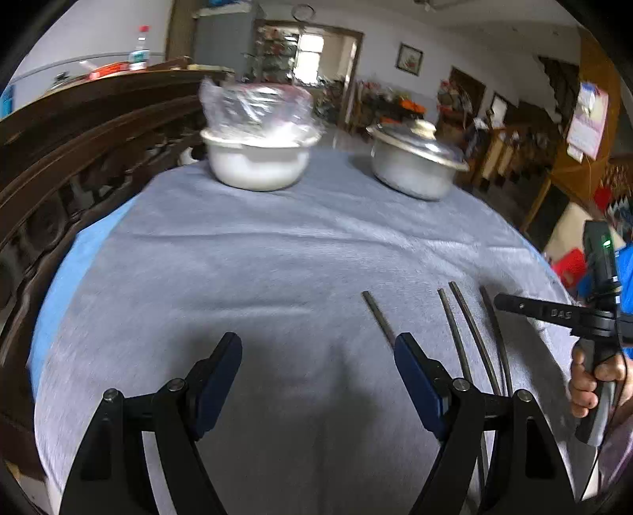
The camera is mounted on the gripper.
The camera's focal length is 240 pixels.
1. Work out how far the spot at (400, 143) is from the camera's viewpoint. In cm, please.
35.9 centimeters
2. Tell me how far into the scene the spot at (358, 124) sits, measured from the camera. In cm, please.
368.8 centimeters
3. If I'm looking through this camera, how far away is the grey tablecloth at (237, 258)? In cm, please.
23.2 centimeters
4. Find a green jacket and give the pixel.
No green jacket visible
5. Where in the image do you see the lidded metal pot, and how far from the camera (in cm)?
(415, 166), 37.6 centimeters
